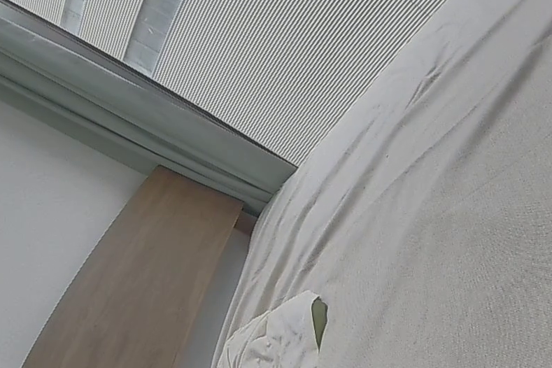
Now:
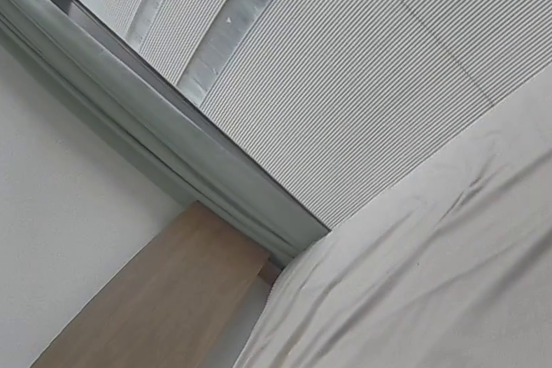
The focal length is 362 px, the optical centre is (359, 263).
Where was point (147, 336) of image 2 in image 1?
[136, 305]
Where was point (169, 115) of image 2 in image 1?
[114, 83]
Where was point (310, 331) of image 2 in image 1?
[293, 256]
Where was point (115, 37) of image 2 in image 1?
[46, 23]
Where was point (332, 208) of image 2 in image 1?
[297, 146]
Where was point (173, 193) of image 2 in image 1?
[134, 164]
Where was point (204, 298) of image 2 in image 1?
[186, 258]
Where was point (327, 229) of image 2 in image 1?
[295, 166]
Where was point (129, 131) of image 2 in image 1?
[78, 110]
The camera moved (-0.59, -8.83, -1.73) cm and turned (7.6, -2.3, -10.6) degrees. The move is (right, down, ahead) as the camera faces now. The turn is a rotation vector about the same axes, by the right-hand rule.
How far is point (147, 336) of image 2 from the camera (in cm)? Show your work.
Match in image 1: (136, 305)
Lens distortion: too large to triangulate
Depth ≈ 101.2 cm
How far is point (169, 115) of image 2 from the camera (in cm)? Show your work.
Match in image 1: (114, 83)
Lens distortion: too large to triangulate
Depth ≈ 118.2 cm
